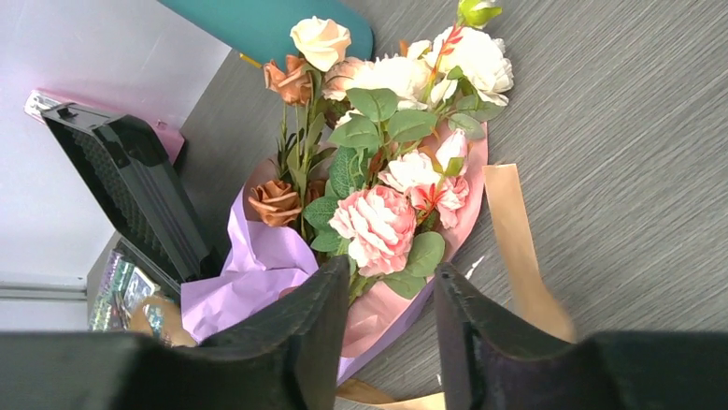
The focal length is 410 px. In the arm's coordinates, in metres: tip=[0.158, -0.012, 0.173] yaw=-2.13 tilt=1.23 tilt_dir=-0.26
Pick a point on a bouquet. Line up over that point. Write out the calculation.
Bouquet: at (367, 196)
Where the gripper would land: (550, 296)
Error right in the picture ~ -0.112 m
Error up in the picture ~ 0.077 m
Picture right, in the arm's axes = (cos(yaw), sin(yaw)) = (cos(-2.13), sin(-2.13)) = (-0.531, -0.848)
Picture up, in the arm's axes = (-sin(yaw), cos(yaw)) = (0.848, -0.531)
Move = error right * picture right + error up * picture up = -0.112 * (-0.531, -0.848) + 0.077 * (0.848, -0.531) = (0.125, 0.054) m
Target = tip + move = (0.158, -0.012) + (0.125, 0.054) = (0.283, 0.042) m
Distance to move = sqrt(0.125**2 + 0.054**2) = 0.136 m
Lined up before moving (within 0.02 m)? 0.136 >= 0.02, so no
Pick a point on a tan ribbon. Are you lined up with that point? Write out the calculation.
Tan ribbon: at (537, 308)
Where the gripper would land: (550, 296)
Error right in the picture ~ -0.009 m
Error up in the picture ~ -0.008 m
Picture right, in the arm's axes = (cos(yaw), sin(yaw)) = (cos(-2.13), sin(-2.13)) = (-0.531, -0.848)
Picture up, in the arm's axes = (-sin(yaw), cos(yaw)) = (0.848, -0.531)
Move = error right * picture right + error up * picture up = -0.009 * (-0.531, -0.848) + (-0.008) * (0.848, -0.531) = (-0.002, 0.012) m
Target = tip + move = (0.158, -0.012) + (-0.002, 0.012) = (0.156, 0.000) m
Distance to move = sqrt((-0.002)**2 + 0.012**2) = 0.012 m
Lined up (within 0.02 m)? 0.012 < 0.02, so yes
